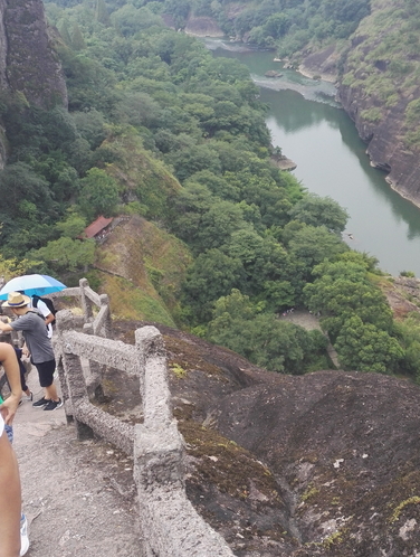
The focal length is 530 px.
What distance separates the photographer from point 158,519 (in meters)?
3.43

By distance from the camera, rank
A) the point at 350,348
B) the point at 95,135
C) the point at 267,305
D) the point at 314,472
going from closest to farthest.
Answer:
the point at 314,472 < the point at 350,348 < the point at 267,305 < the point at 95,135

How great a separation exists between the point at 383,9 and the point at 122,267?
68.2 m

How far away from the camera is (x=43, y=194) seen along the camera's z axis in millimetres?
27909

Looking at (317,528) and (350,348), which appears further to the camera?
(350,348)

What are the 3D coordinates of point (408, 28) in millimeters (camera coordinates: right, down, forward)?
(24128, -30377, 62646)

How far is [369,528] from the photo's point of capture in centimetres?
531

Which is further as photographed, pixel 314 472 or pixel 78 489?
pixel 314 472

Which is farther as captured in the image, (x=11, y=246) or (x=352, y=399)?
(x=11, y=246)

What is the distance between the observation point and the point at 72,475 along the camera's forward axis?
6045mm

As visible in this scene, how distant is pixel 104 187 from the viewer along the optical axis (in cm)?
2904

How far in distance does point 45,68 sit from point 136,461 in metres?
37.4

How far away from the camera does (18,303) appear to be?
6.85 m

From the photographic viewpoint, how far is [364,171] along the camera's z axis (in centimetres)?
5215

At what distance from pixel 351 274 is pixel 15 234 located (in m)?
17.2

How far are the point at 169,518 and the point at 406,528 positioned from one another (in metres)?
2.64

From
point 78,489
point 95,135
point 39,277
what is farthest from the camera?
point 95,135

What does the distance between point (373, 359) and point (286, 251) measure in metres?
10.7

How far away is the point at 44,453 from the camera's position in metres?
6.63

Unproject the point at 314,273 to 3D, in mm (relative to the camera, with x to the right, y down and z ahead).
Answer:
(5713, -344, 29553)

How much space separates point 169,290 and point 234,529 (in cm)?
2233

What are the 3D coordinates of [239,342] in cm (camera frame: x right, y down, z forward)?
(125, 270, 2335)

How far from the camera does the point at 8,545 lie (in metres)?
2.41
